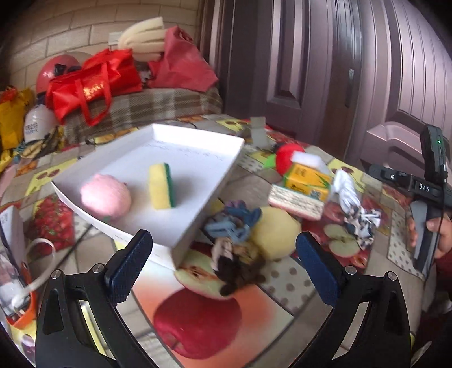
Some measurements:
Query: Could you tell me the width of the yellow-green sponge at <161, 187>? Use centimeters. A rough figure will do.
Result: about 3 cm
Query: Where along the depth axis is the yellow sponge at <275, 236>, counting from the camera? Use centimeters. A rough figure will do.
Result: about 17 cm
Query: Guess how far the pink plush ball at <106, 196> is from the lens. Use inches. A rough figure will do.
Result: about 7 in
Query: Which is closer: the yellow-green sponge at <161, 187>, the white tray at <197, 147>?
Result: the yellow-green sponge
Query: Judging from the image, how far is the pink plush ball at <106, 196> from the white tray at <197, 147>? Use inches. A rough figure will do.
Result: about 10 in
